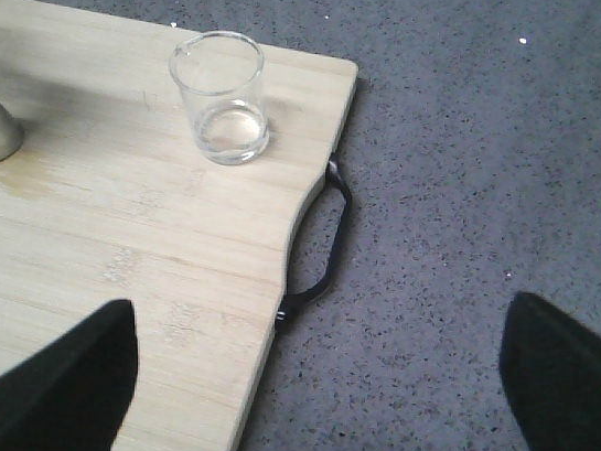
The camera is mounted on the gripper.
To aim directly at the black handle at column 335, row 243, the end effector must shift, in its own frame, down.
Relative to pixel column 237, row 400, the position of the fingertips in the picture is higher.
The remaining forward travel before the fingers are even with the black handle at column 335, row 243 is 164 mm.
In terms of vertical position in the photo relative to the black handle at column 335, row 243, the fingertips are further down.
